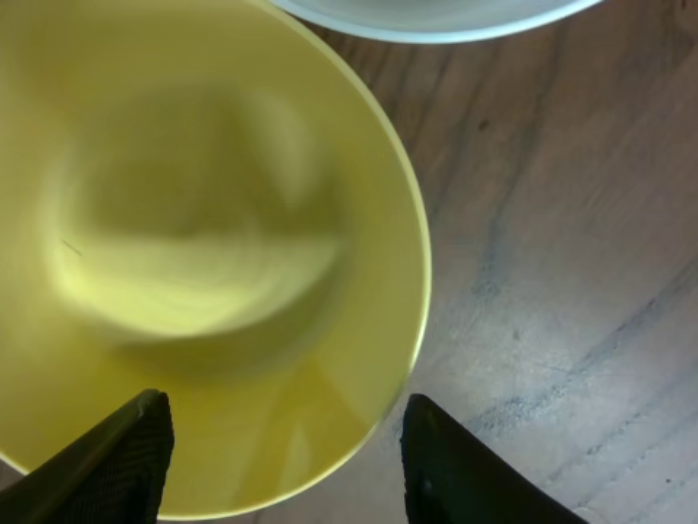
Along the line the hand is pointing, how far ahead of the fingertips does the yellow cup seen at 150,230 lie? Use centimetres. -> approx. 6.0 centimetres
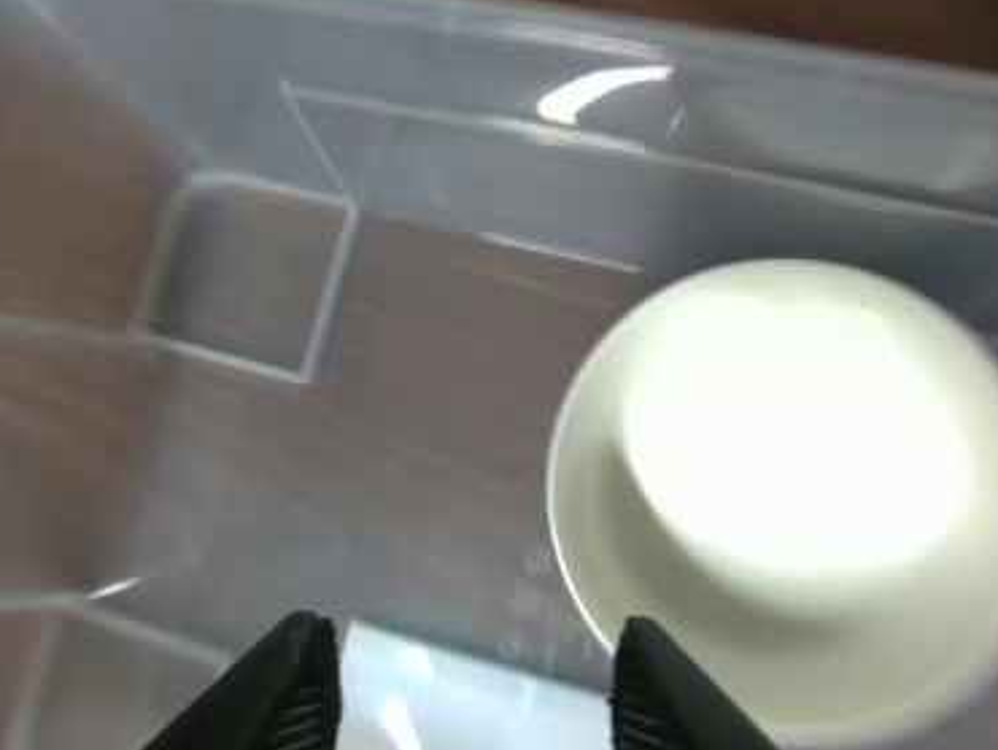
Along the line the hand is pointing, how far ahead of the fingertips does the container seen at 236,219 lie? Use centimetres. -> approx. 25.9 centimetres
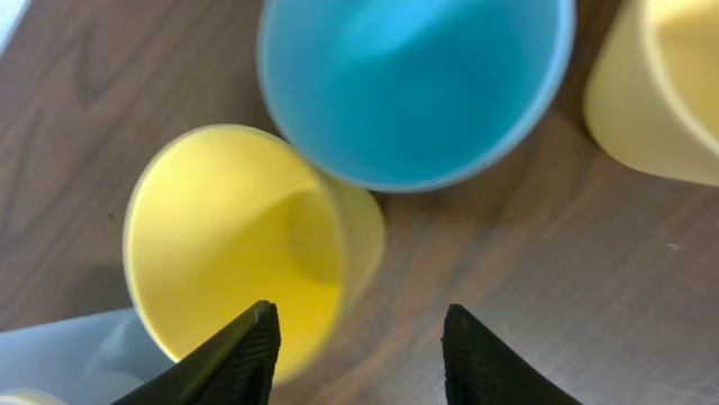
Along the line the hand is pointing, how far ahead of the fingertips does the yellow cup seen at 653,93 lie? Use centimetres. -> approx. 5.9 centimetres
